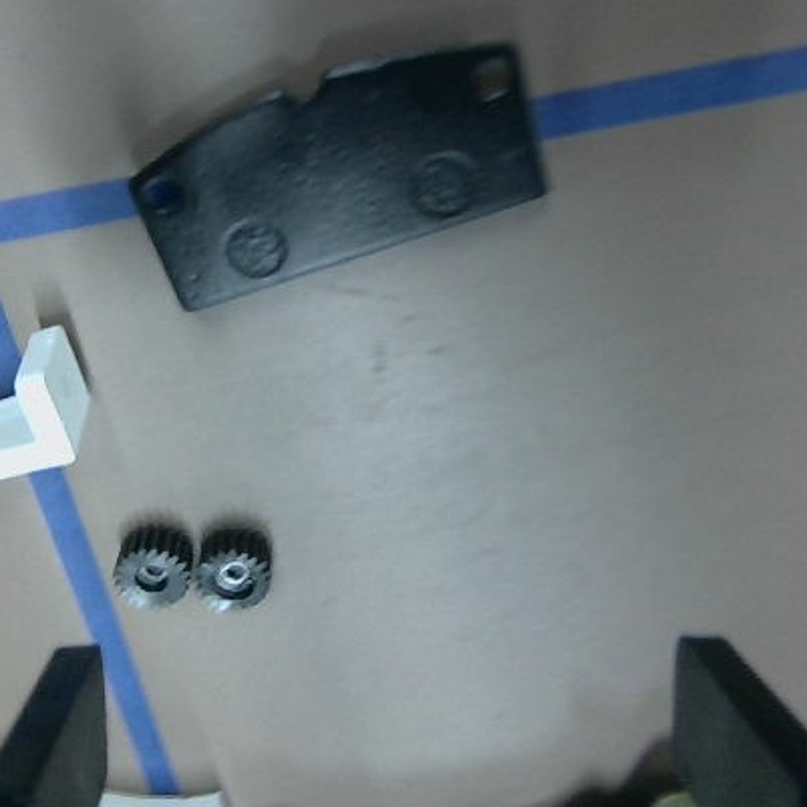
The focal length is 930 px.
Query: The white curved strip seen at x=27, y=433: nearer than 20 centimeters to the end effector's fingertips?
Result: Yes.
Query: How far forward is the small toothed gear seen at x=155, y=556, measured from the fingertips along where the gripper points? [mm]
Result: The small toothed gear seen at x=155, y=556: 92 millimeters.
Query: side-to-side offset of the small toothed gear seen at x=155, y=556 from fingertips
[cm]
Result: It's 5.5 centimeters to the left.
